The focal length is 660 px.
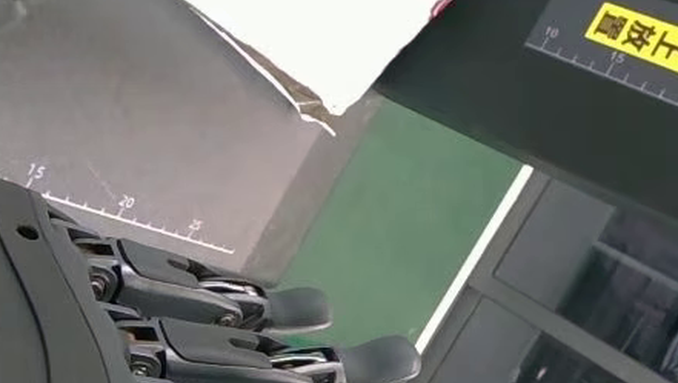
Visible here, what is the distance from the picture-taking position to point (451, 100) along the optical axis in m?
0.346

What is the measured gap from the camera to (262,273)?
0.408 m

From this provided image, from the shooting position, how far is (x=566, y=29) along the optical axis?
12.62 inches

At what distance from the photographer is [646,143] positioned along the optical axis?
288 millimetres

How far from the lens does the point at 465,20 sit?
1.154ft

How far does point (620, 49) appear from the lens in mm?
305

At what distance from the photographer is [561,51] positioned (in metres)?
0.319
